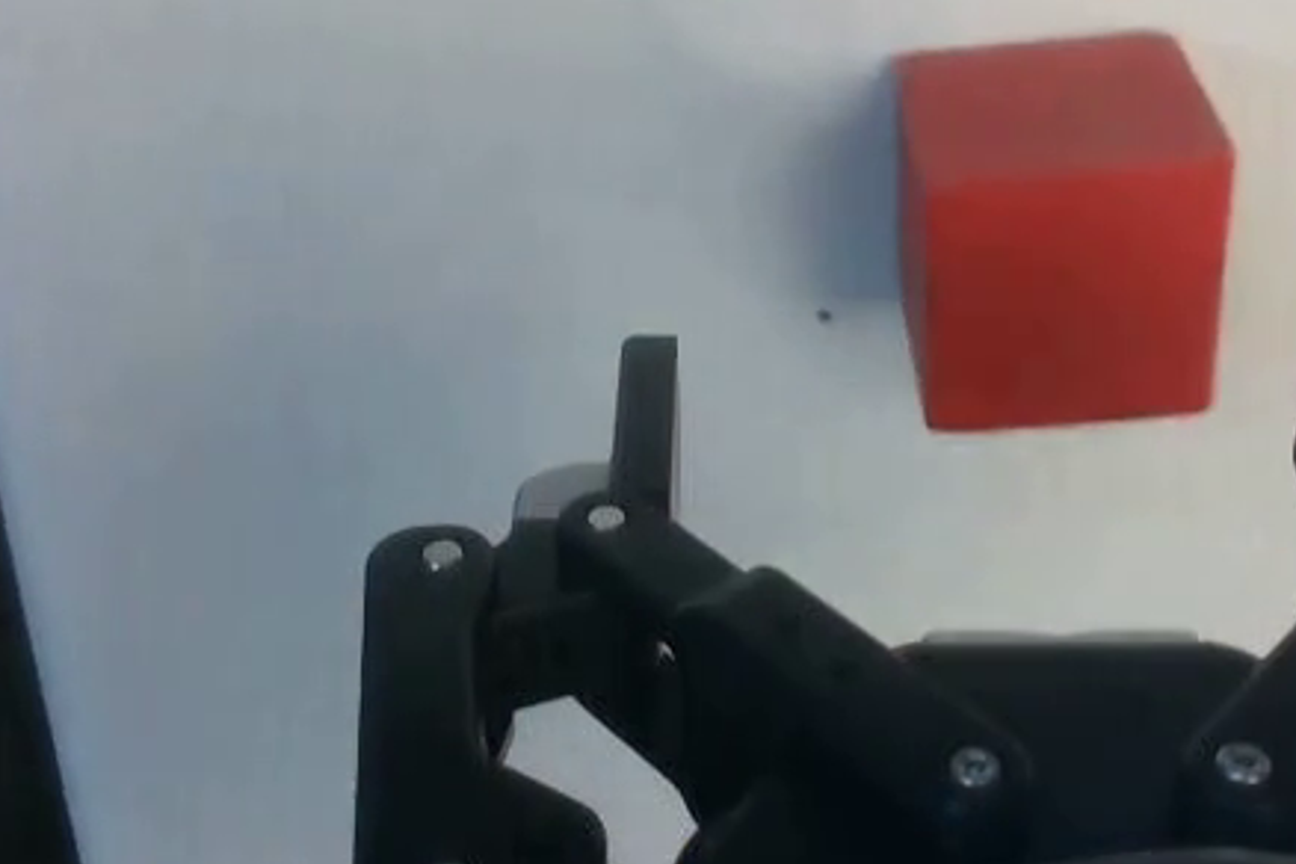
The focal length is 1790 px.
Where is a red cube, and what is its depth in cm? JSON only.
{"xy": [1060, 229], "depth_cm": 28.2}
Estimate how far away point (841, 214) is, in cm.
33.7
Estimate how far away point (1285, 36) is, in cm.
31.8
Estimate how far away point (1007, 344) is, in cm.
29.4
